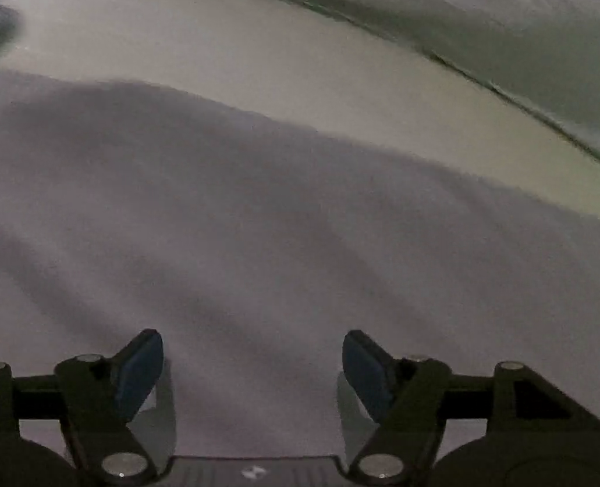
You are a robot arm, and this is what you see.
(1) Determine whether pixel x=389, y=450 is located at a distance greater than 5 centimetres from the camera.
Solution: yes
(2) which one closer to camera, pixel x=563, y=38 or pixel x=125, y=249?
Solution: pixel x=125, y=249
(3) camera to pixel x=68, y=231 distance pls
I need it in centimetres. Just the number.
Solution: 18.7
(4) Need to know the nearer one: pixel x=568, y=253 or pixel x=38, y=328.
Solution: pixel x=38, y=328
